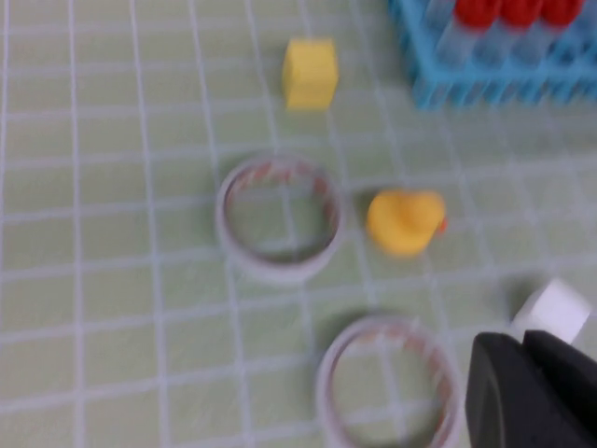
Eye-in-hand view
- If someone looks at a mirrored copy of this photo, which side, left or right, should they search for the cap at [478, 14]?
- Left.
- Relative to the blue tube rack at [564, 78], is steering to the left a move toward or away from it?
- Away from.
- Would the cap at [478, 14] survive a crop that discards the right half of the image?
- No.
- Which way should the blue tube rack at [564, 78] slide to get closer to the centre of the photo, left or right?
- Left.
